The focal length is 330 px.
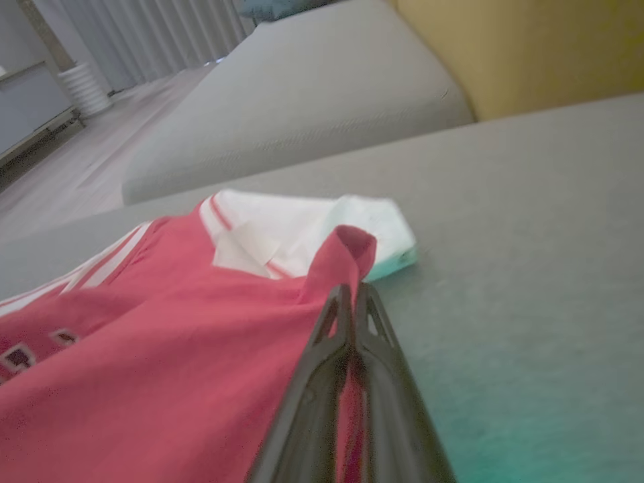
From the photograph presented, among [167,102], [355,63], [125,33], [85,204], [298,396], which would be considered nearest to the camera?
[298,396]

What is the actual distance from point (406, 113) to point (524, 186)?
295mm

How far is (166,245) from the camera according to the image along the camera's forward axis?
0.223m

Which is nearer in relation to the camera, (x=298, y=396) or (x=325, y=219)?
(x=298, y=396)

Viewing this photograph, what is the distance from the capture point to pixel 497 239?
0.512 ft

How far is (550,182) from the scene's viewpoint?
0.181 m

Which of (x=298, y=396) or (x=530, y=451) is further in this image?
(x=530, y=451)

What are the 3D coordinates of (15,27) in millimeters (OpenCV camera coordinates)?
(-2333, -1630, 2679)

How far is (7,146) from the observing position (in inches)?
83.68

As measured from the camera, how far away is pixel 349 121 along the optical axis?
0.453 meters

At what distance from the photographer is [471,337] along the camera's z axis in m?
0.121

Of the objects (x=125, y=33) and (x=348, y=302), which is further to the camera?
(x=125, y=33)

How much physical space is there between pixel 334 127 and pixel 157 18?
12.110ft

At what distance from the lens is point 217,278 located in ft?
0.444

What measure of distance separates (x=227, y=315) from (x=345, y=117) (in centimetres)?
39.9

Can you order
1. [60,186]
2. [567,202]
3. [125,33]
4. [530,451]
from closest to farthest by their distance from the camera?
[530,451] < [567,202] < [60,186] < [125,33]

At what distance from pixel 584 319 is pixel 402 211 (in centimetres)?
10.7

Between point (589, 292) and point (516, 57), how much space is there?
1.130 ft

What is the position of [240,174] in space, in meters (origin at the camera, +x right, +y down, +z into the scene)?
(-0.115, -0.095, 0.493)

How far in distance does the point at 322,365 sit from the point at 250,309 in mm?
50

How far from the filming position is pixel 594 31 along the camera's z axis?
1.012 ft

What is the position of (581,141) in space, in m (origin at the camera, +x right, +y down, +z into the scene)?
(0.171, -0.067, 0.207)

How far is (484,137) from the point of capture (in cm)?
24.6
